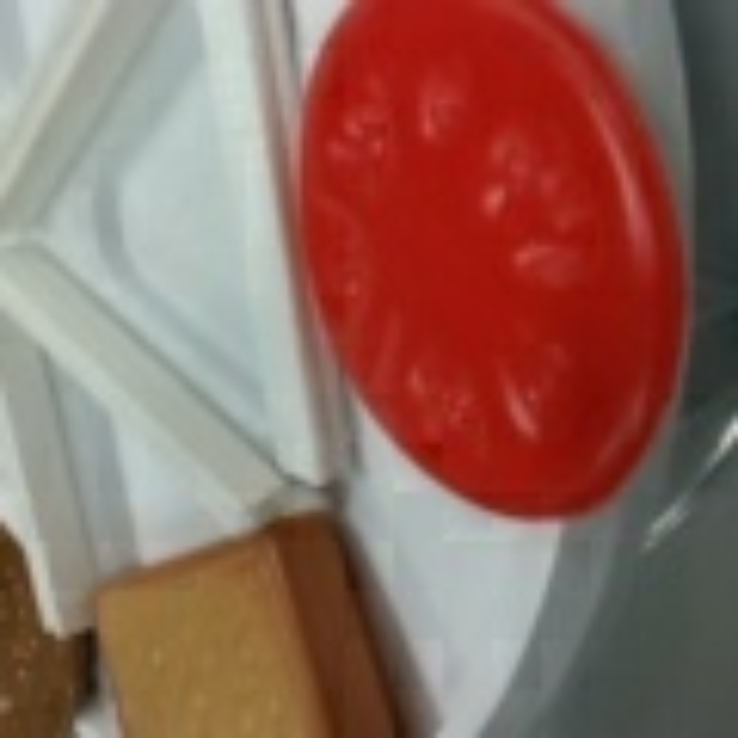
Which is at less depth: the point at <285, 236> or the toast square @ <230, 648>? the point at <285, 236>
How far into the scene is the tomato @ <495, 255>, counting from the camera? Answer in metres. around 0.104 m
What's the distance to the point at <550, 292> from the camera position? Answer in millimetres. around 99 mm
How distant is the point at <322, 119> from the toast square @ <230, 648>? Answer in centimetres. around 9.3 cm
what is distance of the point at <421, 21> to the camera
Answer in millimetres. around 104 mm
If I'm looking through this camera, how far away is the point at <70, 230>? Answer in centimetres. around 18.0 cm
